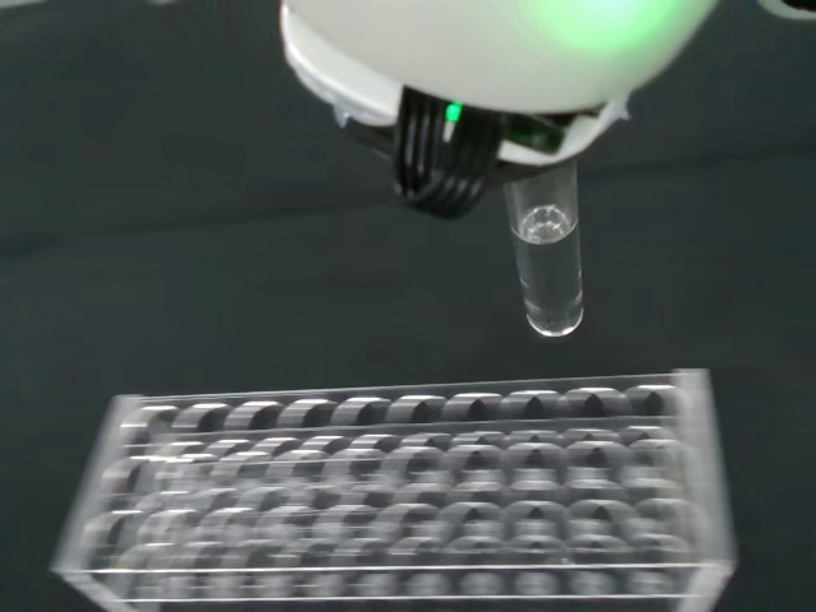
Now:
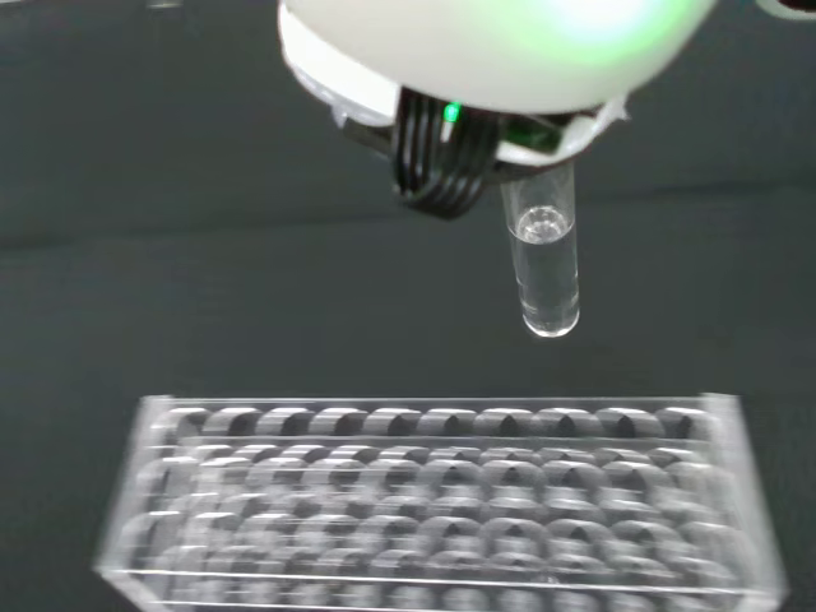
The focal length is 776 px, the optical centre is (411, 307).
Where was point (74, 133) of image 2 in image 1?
[41, 134]
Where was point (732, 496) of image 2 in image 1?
[694, 470]
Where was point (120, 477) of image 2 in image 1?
[90, 477]
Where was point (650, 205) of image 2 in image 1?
[618, 183]
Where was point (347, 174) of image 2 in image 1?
[314, 163]
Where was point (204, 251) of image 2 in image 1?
[172, 248]
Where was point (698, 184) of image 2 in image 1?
[665, 159]
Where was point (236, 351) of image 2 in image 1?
[205, 346]
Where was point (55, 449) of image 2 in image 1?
[26, 451]
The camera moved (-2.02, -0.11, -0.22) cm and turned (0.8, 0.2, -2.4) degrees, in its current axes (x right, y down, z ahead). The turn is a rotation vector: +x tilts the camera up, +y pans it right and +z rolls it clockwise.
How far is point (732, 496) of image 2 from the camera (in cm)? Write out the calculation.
Same point in image 1: (694, 470)
Lens distortion: small
Without the rotation = (694, 470) rotated by (-0.8, -0.2, 2.4) degrees = (685, 493)
Disparity in x = 685 − 732 = -47 px
Pixels from centre = 685 − 411 = 274 px
Depth = (focal length × move right − pixels from centre × move ahead) ÷ disparity = (776 × (-2.02) − 274 × (-0.22)) ÷ (-47) = (-1567.52 − (-60.28)) ÷ (-47) = -1507.24 ÷ (-47) = 32.1 cm
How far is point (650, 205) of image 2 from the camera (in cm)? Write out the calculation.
Same point in image 1: (618, 183)
Lens distortion: small
Without the rotation = (618, 183) rotated by (-0.8, -0.2, 2.4) degrees = (619, 203)
Disparity in x = 619 − 650 = -31 px
Pixels from centre = 619 − 411 = 208 px
Depth = (focal length × move right − pixels from centre × move ahead) ÷ disparity = (776 × (-2.02) − 208 × (-0.22)) ÷ (-31) = (-1567.52 − (-45.76)) ÷ (-31) = -1521.76 ÷ (-31) = 49.1 cm
